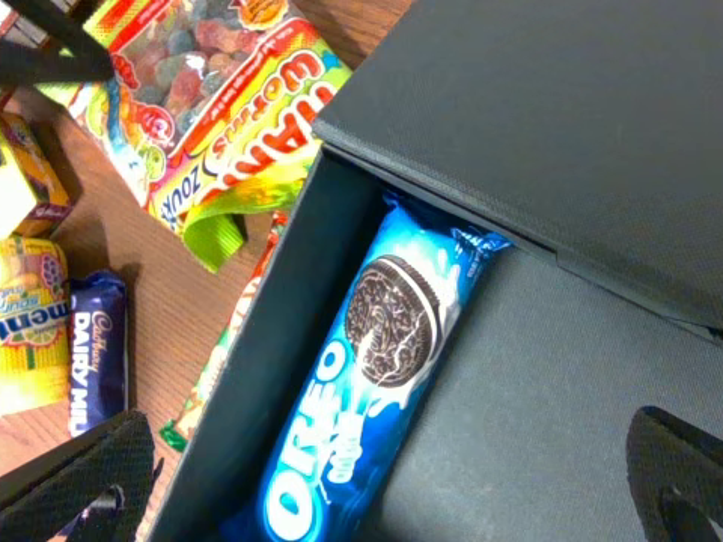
how far in front of the tool tip is the Mentos @ (3,322), along the approach
(in centimeters) Round it. Answer in JSON. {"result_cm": 14}
Is the Mentos @ (3,322) rightward of where the gripper currently is? Answer in JSON. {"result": false}
